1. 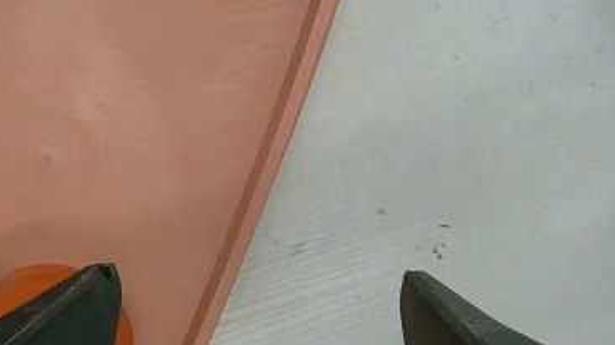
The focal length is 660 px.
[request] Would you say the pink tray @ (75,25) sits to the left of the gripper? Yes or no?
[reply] Yes.
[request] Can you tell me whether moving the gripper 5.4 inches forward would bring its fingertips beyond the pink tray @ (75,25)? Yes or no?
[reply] No.
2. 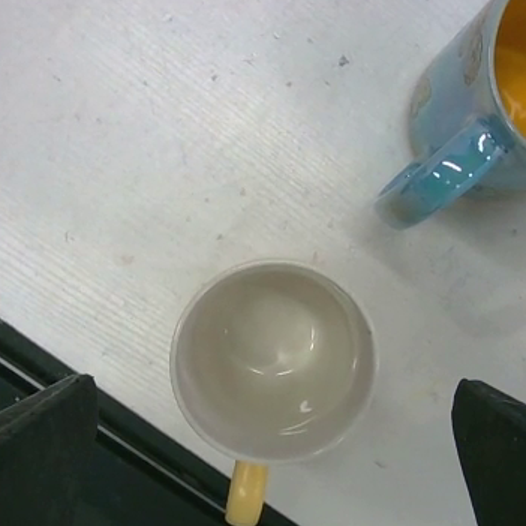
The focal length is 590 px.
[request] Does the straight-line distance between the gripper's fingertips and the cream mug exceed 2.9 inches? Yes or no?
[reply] Yes.
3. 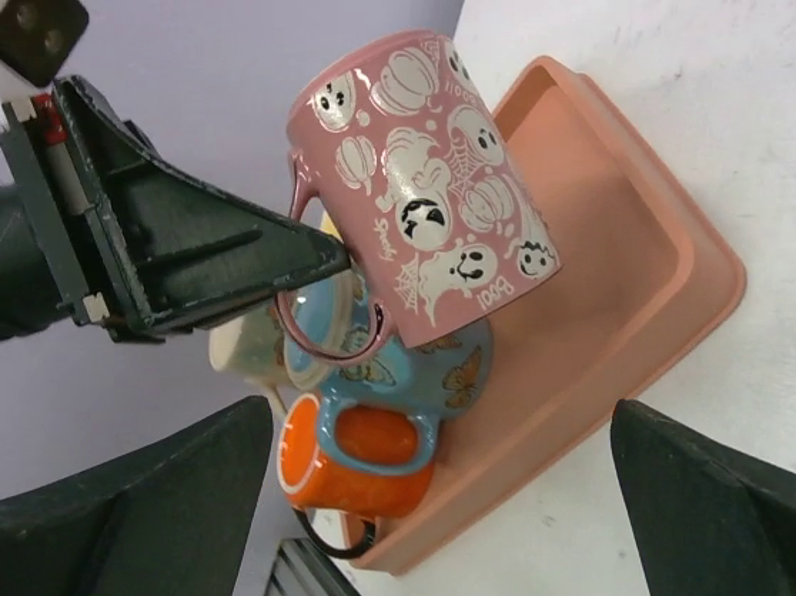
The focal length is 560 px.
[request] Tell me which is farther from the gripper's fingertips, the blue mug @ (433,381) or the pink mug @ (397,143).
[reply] blue mug
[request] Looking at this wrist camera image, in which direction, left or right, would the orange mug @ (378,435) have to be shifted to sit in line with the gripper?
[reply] right
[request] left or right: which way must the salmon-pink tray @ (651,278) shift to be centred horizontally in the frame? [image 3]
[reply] left
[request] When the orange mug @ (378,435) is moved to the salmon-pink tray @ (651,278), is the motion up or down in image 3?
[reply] up
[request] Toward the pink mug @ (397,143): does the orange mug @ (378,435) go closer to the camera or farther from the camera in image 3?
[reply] closer
